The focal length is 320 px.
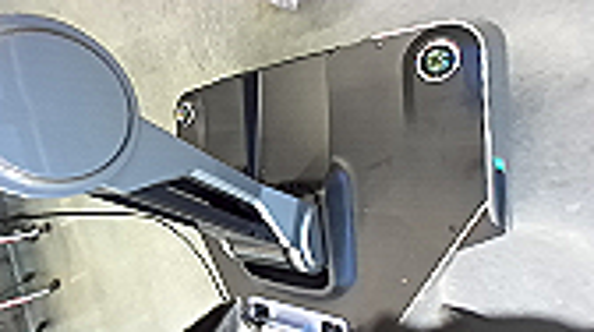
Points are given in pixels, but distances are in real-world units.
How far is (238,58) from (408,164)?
67.6 centimetres

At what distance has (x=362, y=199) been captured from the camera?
19.39 inches

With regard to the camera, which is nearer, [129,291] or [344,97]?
[344,97]

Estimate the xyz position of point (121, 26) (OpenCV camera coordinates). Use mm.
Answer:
(-679, -545, 1242)

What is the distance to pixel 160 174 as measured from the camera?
11.04 inches

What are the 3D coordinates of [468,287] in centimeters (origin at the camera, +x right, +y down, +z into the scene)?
(38.1, 27.1, 70.7)

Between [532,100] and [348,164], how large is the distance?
38.9 cm

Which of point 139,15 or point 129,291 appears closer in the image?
point 139,15

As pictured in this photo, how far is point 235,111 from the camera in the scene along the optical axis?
652mm

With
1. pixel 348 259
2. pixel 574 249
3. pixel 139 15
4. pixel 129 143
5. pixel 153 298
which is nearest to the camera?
pixel 129 143

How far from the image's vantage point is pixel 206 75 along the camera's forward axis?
40.94 inches

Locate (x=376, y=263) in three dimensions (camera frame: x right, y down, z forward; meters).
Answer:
(0.122, 0.148, 0.486)

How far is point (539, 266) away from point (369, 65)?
532 millimetres

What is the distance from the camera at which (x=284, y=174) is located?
24.47 inches

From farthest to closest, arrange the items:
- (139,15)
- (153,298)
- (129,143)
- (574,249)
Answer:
1. (153,298)
2. (139,15)
3. (574,249)
4. (129,143)

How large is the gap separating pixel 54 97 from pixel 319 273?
0.457 meters

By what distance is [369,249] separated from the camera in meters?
0.491

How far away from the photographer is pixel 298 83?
2.014 ft

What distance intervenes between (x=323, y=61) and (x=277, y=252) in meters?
0.346

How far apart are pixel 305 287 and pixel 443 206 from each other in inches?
10.26

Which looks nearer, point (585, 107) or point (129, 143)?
point (129, 143)

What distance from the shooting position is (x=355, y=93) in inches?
19.52

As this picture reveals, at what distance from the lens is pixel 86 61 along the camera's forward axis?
230 millimetres
